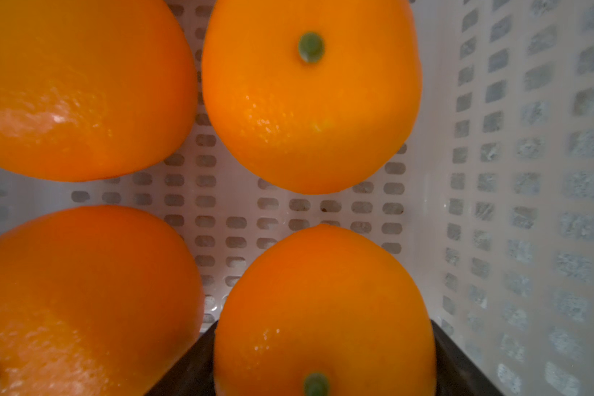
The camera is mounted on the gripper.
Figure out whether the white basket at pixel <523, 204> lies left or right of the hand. right
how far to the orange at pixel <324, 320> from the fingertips Approximately 35 mm.
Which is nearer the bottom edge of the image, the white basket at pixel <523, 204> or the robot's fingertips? The robot's fingertips.
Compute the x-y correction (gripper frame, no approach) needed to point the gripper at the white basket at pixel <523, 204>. Right 67 mm / up 48 mm.
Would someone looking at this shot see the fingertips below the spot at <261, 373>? No.
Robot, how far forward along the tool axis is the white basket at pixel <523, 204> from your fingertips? Roughly 9 mm.
